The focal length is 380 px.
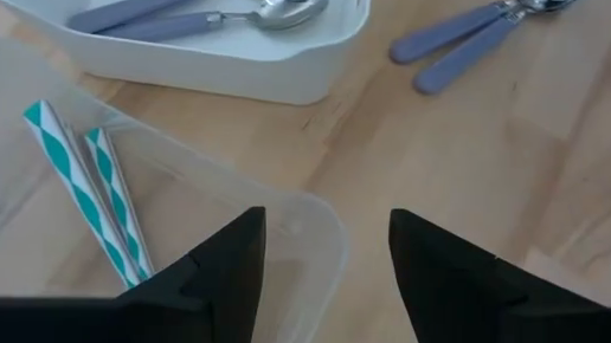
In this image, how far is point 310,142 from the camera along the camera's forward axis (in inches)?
9.78

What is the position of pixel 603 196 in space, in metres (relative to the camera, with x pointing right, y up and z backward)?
(0.194, -0.017, -0.251)

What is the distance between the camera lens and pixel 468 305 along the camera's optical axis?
0.069 metres

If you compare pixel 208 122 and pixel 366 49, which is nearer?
pixel 208 122

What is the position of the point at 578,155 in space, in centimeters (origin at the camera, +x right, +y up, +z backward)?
(18.3, 1.1, -25.8)

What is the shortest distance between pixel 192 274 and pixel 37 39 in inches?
10.81

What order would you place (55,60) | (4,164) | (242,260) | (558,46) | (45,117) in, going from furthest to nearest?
1. (558,46)
2. (55,60)
3. (4,164)
4. (45,117)
5. (242,260)

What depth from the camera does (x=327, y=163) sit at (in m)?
0.245

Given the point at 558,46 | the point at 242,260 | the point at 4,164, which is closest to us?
the point at 242,260

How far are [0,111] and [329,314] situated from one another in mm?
242

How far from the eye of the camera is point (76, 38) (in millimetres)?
204

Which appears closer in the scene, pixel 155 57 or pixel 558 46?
pixel 155 57

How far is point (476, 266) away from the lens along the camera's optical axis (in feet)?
0.235

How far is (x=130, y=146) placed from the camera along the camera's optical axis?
0.239 metres

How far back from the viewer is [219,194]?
0.769ft

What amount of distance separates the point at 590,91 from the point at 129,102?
32.0cm

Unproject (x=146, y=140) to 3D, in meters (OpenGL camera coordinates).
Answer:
(-0.101, 0.020, -0.241)

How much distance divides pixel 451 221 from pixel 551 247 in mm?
64

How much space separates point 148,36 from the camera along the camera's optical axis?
9.93 inches

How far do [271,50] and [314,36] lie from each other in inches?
1.26

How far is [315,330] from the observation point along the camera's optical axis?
0.706 feet

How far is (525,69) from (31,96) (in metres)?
0.340

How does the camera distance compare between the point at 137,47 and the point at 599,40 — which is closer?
the point at 137,47
